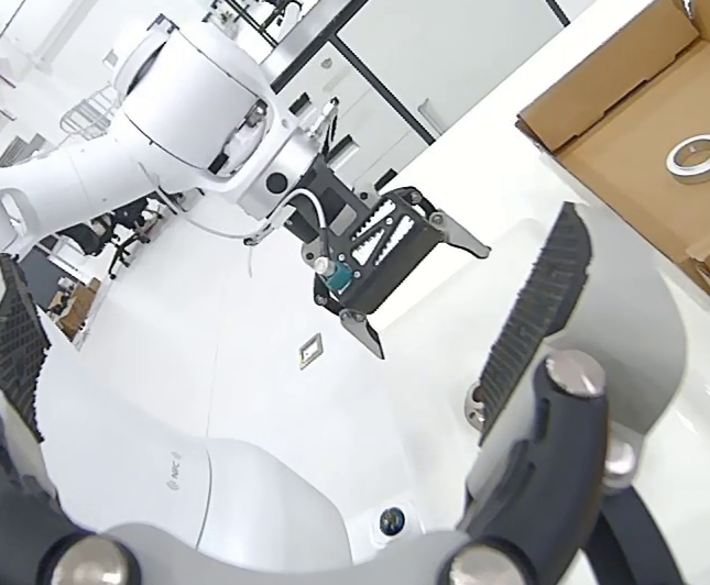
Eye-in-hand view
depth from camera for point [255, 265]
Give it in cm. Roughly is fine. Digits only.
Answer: 311
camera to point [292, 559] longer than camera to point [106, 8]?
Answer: no
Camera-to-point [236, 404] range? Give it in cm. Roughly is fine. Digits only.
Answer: 234
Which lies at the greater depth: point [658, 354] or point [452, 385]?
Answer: point [452, 385]
